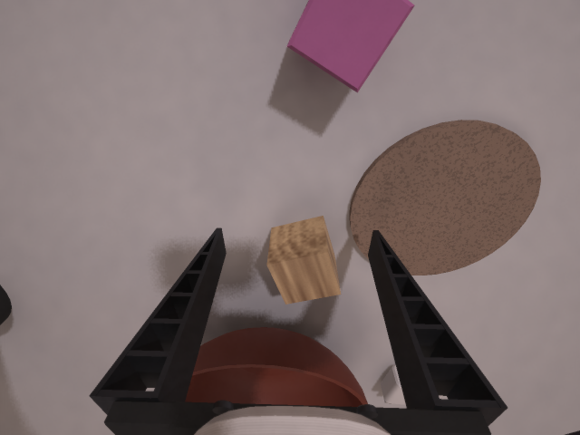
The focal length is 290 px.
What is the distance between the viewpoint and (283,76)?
0.122 meters

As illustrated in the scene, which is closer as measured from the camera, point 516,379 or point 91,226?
point 91,226

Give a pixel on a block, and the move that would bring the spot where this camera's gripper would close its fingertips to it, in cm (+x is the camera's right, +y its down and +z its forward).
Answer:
(303, 261), offset (0.3, 0.9, -0.9)

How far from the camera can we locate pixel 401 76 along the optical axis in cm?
12.1

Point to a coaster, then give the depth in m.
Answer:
(447, 195), 0.148 m

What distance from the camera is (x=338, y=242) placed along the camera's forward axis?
0.172m

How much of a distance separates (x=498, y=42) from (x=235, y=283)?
0.601ft

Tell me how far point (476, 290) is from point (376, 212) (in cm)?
10.2

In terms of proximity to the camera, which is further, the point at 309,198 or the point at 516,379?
the point at 516,379

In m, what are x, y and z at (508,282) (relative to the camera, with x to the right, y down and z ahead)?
(0.143, 0.042, 0.188)

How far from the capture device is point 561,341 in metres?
0.223

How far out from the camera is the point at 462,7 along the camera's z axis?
4.21 inches

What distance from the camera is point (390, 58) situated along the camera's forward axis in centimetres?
11.7

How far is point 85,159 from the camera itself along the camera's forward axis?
0.476 ft

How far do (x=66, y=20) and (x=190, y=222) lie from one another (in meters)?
0.101

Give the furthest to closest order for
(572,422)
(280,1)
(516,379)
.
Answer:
(572,422) > (516,379) > (280,1)

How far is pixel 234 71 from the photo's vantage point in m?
0.121

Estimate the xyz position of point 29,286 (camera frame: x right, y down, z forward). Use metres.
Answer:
(-0.181, 0.048, 0.200)

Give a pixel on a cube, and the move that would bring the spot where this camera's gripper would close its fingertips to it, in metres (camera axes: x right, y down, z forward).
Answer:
(348, 35), offset (0.015, -0.069, -0.059)

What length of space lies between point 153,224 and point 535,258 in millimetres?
230

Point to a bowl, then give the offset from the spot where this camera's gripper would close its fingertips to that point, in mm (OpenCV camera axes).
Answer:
(272, 381), offset (-19, 134, 110)
